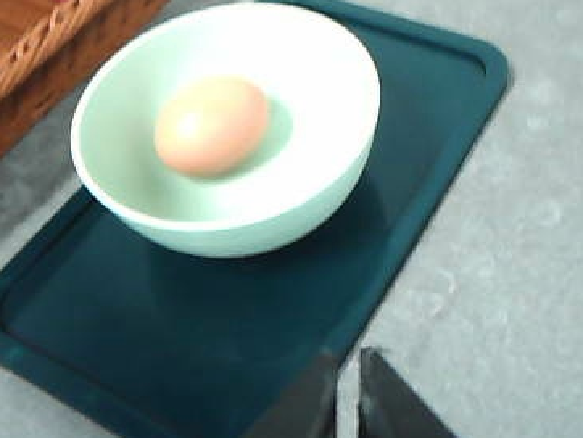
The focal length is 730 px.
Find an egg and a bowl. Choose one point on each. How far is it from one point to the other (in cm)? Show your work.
Egg: pixel (211, 123), depth ≈ 33.8 cm
Bowl: pixel (316, 73), depth ≈ 35.0 cm
Difference across the image ≈ 5.4 cm
Depth difference = 35.0 - 33.8 = 1.2 cm
Total distance = √(difference across the image² + depth difference²) = √(5.4² + 1.2²) = 5.5 cm
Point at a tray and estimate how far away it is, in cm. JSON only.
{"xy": [168, 347], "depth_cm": 31.2}
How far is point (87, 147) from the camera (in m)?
0.308
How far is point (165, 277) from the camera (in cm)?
33.4
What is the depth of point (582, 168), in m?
0.354
